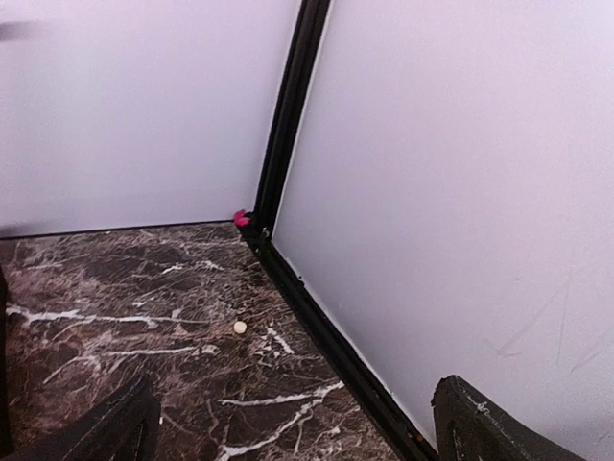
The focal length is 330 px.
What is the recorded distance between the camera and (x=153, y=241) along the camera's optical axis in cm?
41.1

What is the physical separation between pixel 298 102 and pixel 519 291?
1.264 ft

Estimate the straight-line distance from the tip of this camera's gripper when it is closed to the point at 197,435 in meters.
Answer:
0.179

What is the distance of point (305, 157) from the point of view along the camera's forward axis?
47.6 cm

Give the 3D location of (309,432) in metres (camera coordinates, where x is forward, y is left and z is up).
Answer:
(0.239, -0.010, -0.168)

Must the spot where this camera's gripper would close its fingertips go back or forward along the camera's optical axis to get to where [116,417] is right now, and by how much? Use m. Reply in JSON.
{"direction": "back", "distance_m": 0.024}

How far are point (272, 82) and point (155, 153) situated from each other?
0.647ft

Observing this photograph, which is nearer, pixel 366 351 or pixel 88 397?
pixel 88 397

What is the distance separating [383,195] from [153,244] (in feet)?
0.962

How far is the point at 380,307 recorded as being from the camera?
35.8cm

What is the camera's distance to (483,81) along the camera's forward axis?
23.0 centimetres

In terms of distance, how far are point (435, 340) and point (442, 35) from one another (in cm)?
29.7

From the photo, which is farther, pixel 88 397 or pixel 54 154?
pixel 54 154

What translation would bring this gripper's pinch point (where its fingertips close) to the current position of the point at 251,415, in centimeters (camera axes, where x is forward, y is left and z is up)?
(15.0, 3.9, -10.1)

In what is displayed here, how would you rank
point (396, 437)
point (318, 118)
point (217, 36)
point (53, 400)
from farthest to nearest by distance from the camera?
point (318, 118) → point (217, 36) → point (396, 437) → point (53, 400)

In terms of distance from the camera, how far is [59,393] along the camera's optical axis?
7.88 inches

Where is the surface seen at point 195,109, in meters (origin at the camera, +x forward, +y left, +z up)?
(0.414, 0.140, 0.167)

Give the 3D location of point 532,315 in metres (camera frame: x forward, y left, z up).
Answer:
(0.207, -0.185, -0.066)

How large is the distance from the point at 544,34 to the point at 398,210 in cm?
22.3

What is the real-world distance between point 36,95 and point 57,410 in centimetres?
34.5

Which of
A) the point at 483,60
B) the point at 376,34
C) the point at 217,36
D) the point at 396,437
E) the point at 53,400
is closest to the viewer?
the point at 53,400

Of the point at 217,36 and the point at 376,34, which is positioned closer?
the point at 376,34

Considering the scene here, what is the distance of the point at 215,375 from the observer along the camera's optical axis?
0.268 m

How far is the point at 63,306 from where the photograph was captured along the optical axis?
276 mm

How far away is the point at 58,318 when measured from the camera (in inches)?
10.29

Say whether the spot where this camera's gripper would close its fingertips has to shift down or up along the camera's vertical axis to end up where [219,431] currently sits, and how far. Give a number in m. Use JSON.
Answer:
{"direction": "down", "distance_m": 0.106}

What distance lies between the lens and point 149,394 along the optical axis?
0.293 feet
